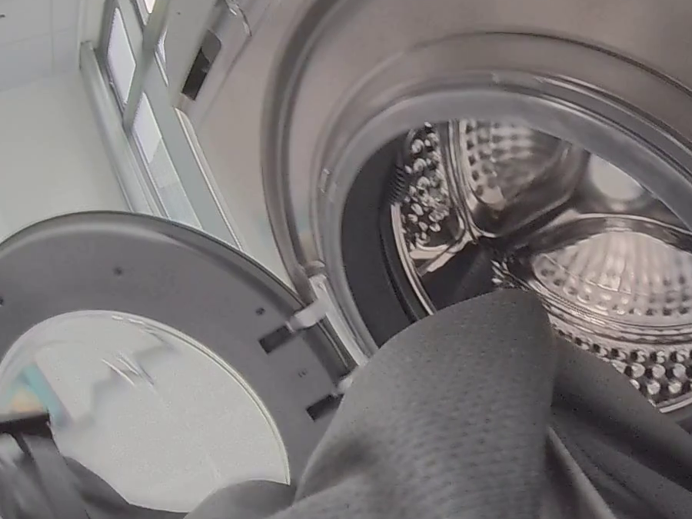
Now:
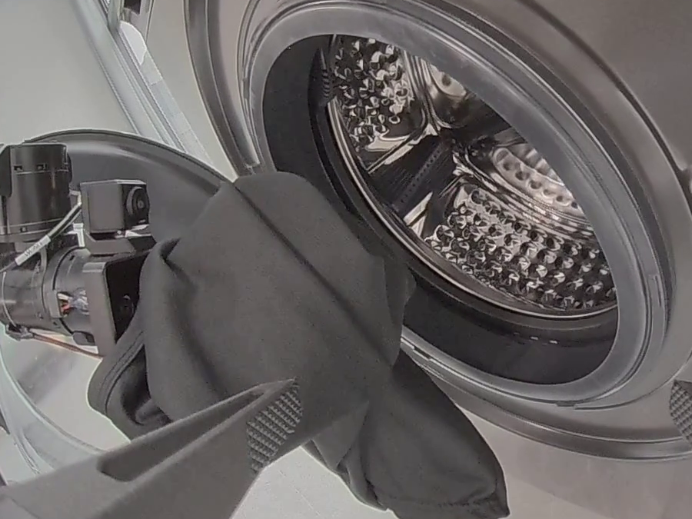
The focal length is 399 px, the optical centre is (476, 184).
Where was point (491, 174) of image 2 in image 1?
[530, 282]
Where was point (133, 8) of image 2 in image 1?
[189, 95]
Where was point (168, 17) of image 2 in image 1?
[239, 103]
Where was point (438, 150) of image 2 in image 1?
[480, 257]
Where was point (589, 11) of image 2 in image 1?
out of view
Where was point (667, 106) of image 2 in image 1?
out of view
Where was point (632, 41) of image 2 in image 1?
out of view
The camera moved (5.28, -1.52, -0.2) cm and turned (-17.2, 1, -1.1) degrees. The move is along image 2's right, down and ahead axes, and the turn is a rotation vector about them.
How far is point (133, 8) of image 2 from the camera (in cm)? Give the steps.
In image 1: (189, 95)
Lens distortion: too large to triangulate
Depth by eye ≈ 29.8 cm
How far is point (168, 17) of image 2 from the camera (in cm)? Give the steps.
In image 1: (239, 103)
Lens distortion: too large to triangulate
Depth by eye ≈ 26.0 cm
